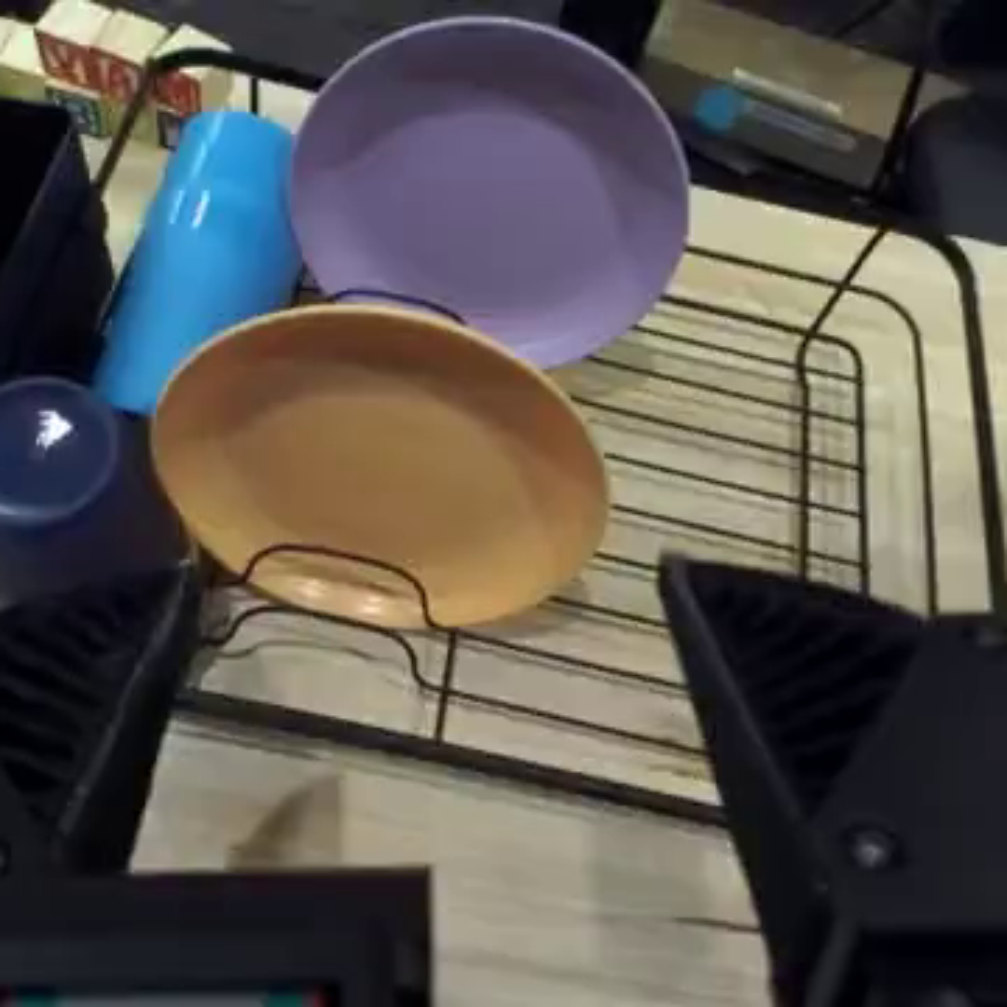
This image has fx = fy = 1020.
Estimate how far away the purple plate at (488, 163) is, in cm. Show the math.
True size: about 17.1 cm
Edges: (309, 113), (684, 245)
Apparent size = sqrt((684 - 309)^2 + (245 - 113)^2) = 398 px
Distance = focal length * true size / apparent size = 1020 * 17.1 / 398 = 43.8 cm
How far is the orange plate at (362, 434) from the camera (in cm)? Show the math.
True size: about 17.1 cm
Edges: (162, 398), (606, 515)
Apparent size = sqrt((606 - 162)^2 + (515 - 398)^2) = 459 px
Distance = focal length * true size / apparent size = 1020 * 17.1 / 459 = 38.0 cm
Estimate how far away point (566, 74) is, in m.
0.406
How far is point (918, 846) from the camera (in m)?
0.110
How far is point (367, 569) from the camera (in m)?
0.447
